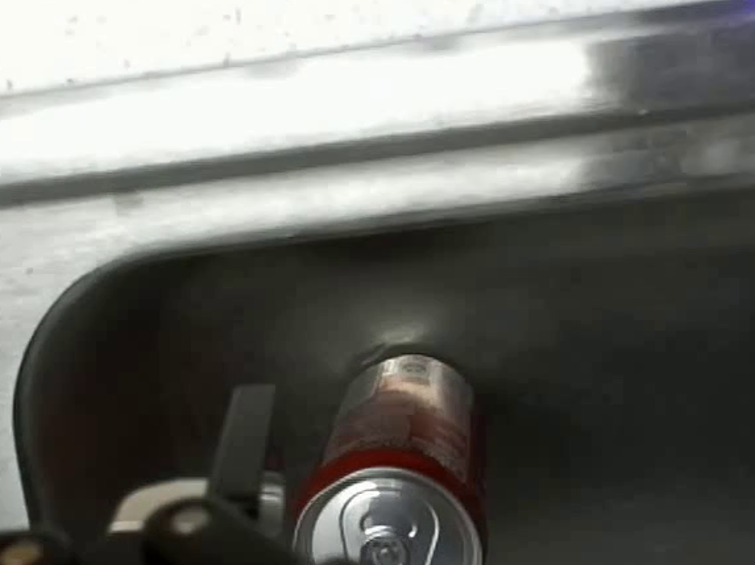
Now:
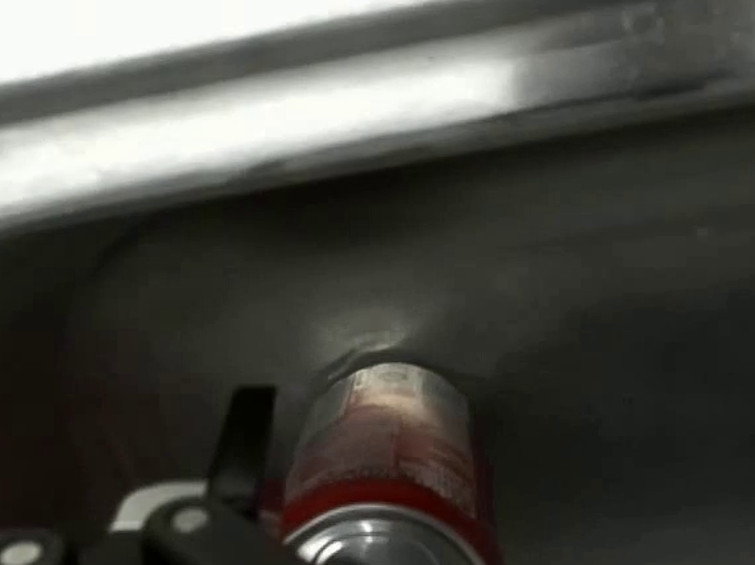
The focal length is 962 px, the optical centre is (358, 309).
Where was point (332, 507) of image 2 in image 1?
[359, 468]
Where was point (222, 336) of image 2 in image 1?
[279, 326]
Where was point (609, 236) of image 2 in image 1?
[597, 265]
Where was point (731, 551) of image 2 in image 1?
[683, 525]
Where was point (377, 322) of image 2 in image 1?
[405, 323]
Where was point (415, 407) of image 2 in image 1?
[429, 394]
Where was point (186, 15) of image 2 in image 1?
[279, 125]
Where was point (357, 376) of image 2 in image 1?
[386, 364]
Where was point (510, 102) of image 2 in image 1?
[501, 195]
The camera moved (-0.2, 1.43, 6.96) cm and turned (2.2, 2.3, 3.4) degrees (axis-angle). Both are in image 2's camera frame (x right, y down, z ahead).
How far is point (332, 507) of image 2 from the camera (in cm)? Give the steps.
Same point in image 1: (359, 468)
Lens distortion: small
With the camera's turn undone = (359, 468) rotated by (-2.2, -2.3, -3.4) degrees = (331, 507)
Shift in x = 331 − 332 = -1 px, too small to triangulate
Depth by eye ≈ 20.0 cm
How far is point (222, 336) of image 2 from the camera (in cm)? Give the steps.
Same point in image 1: (279, 326)
Lens distortion: small
With the camera's turn undone = (279, 326) rotated by (-2.2, -2.3, -3.4) degrees = (242, 369)
Shift in y = 369 − 336 = 33 px
Pixels from centre = 369 − 309 = 60 px
Depth = (focal length × move down − pixels from centre × move ahead) / shift = (962 × 1.43 − 60 × 6.96) / 33 = (1375.66 − 417.6) / 33 = 958.06 / 33 = 29.0 cm
